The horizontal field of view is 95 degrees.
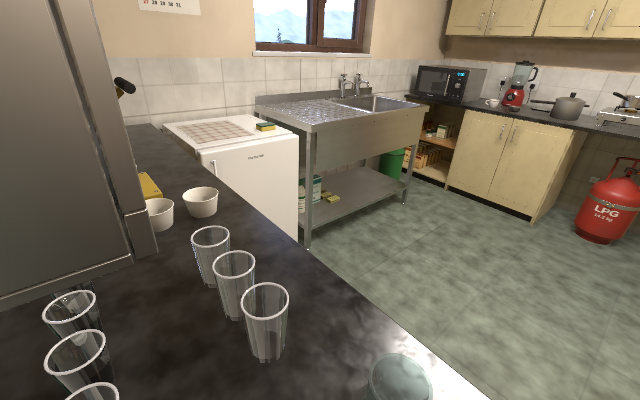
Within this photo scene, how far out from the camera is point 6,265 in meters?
0.181

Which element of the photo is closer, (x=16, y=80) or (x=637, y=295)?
(x=16, y=80)

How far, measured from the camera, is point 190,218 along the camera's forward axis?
31.78 inches

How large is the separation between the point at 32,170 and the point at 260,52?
6.490 ft

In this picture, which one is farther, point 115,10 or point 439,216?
point 439,216

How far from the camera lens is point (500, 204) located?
8.704 ft

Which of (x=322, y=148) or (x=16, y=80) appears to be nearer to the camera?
(x=16, y=80)

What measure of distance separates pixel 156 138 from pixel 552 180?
2778 mm

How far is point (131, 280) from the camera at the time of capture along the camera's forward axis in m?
0.596

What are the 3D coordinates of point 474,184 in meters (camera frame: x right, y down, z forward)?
(1.460, -0.146, 2.778)

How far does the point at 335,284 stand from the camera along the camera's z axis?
2.009 feet

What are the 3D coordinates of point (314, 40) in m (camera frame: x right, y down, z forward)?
(-0.042, -1.210, 2.230)

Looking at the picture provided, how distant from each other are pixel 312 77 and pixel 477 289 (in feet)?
6.103

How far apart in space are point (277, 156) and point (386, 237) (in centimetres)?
113.7

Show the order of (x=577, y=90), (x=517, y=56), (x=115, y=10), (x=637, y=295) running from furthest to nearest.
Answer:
(x=517, y=56), (x=577, y=90), (x=637, y=295), (x=115, y=10)

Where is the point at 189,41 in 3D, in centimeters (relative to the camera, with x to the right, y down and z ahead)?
(-72.3, -87.8, 162.8)

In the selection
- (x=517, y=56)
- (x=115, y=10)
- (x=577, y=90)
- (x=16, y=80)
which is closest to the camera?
(x=16, y=80)

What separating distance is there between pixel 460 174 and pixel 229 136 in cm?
226.9

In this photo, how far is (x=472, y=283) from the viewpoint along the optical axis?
73.32 inches

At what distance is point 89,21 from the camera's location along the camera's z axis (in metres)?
0.164

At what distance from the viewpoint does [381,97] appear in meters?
2.599

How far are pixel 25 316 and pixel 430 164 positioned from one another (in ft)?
11.386

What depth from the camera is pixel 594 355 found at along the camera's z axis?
1.454 meters
